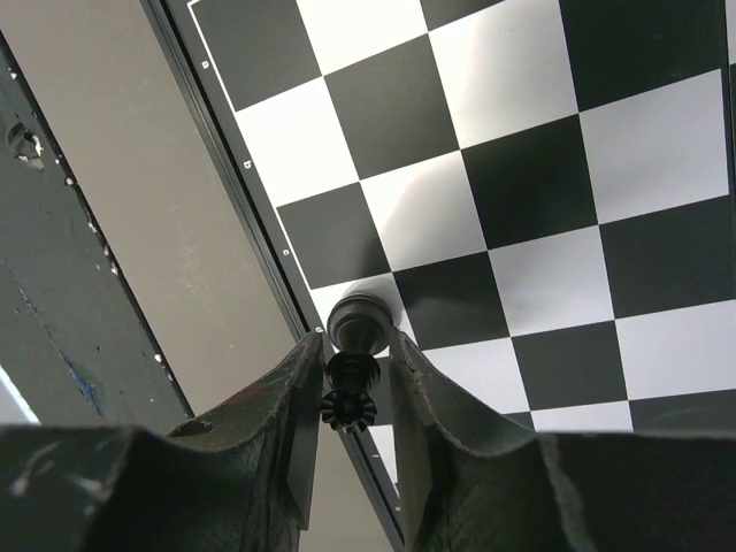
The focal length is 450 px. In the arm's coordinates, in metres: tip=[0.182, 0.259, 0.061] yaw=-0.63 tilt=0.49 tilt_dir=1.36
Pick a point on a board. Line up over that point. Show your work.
Board: pixel (506, 196)
Where the gripper would land: (365, 321)
Error right in the picture ≈ 0.044 m
Error up in the picture ≈ 0.045 m
Picture right, in the arm's axes = (cos(yaw), sin(yaw)) = (cos(-0.63), sin(-0.63)) = (0.808, -0.589)
Picture up, in the arm's axes = (-sin(yaw), cos(yaw)) = (0.589, 0.808)
Move = error right × picture right + error up × picture up = 0.044 × (0.808, -0.589) + 0.045 × (0.589, 0.808) = (0.062, 0.010) m
Target = tip + move = (0.182, 0.259) + (0.062, 0.010) = (0.244, 0.269) m
Distance to move = √(0.062² + 0.010²) = 0.063 m
Lined up to begin with (within 0.02 m)? 0.063 ≥ 0.02, so no
